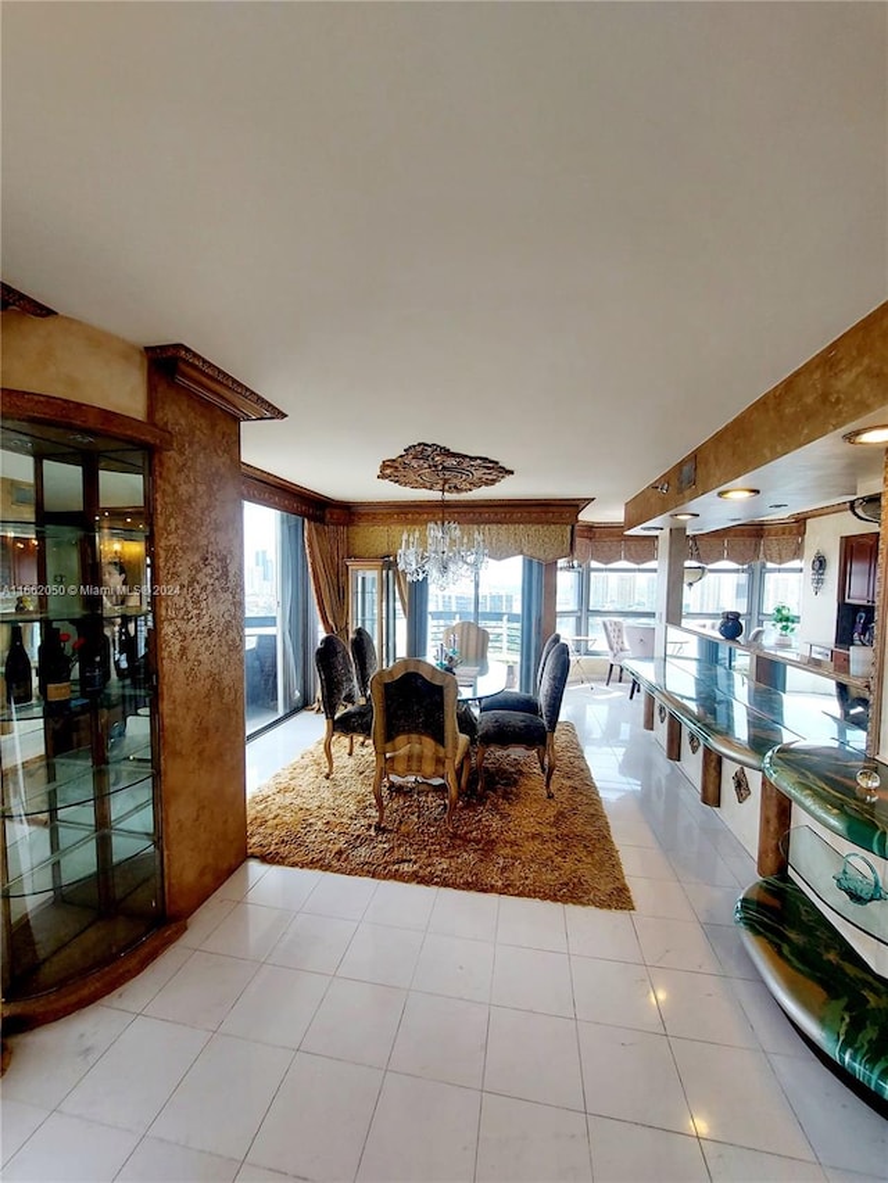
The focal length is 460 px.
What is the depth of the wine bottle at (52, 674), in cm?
182.5
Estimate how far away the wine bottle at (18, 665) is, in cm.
174.0
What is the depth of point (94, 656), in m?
1.931
